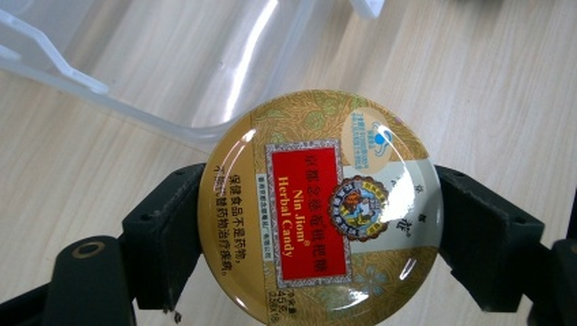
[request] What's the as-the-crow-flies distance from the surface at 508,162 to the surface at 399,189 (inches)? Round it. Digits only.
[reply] 8
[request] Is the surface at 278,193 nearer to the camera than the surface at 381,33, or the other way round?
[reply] surface at 278,193
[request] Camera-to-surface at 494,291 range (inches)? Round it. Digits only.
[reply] 3
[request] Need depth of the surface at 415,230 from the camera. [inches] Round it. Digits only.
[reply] 3
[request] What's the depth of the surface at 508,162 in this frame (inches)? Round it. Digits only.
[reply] 9
